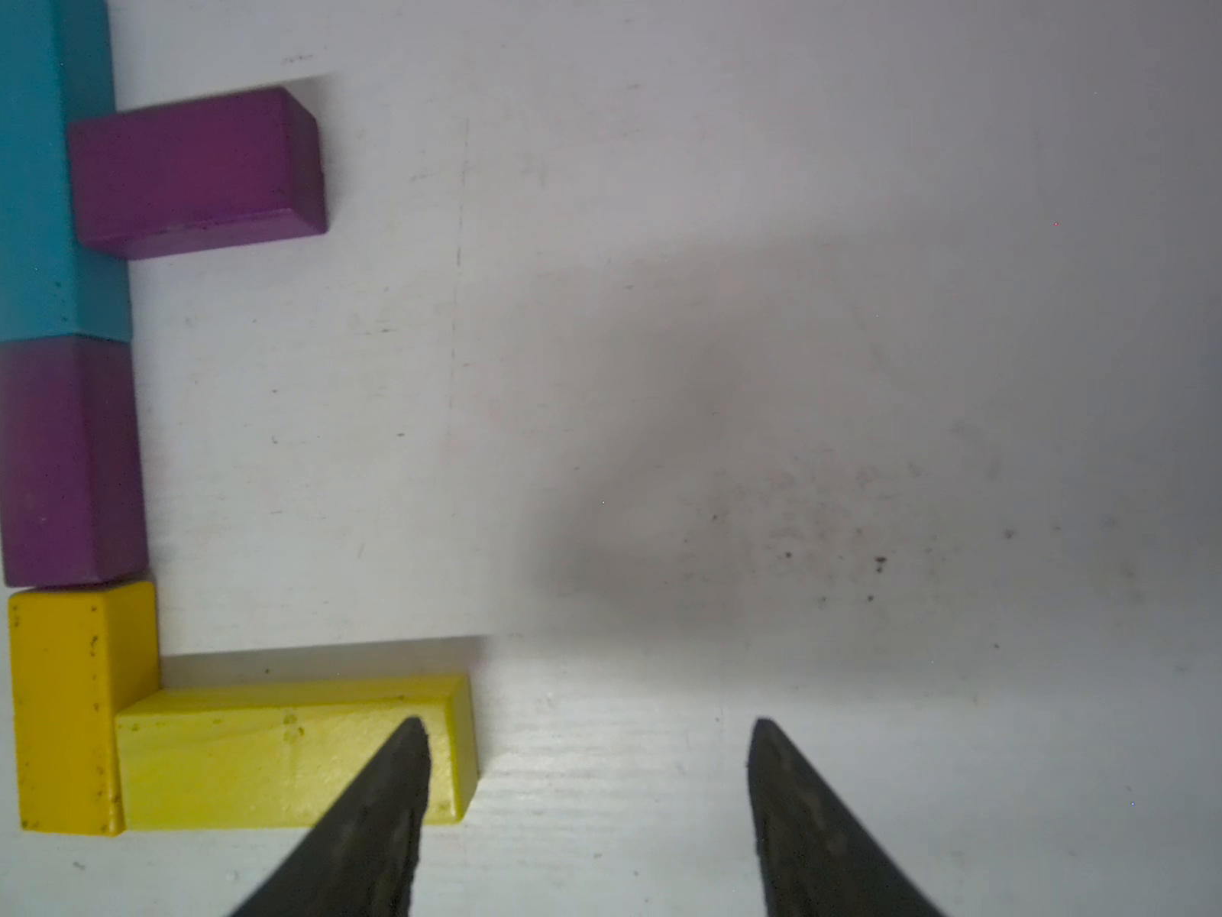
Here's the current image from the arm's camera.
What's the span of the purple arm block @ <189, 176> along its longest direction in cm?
Looks like 6.2 centimeters.

